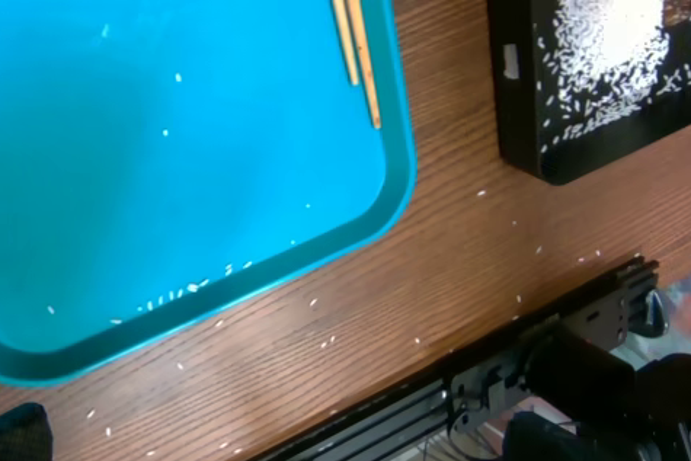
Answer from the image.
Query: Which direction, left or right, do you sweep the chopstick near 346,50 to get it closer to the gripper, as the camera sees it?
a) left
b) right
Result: a
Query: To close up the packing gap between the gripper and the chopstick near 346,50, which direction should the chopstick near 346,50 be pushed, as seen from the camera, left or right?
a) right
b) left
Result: b
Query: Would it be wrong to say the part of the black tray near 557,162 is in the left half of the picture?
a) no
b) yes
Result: b
